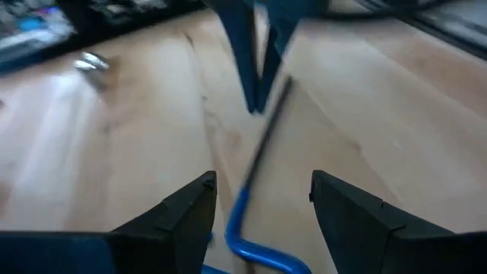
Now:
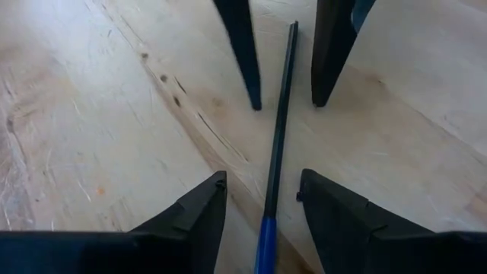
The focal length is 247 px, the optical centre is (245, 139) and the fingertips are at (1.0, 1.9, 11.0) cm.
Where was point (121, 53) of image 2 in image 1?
[191, 93]
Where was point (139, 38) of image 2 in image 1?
[205, 86]
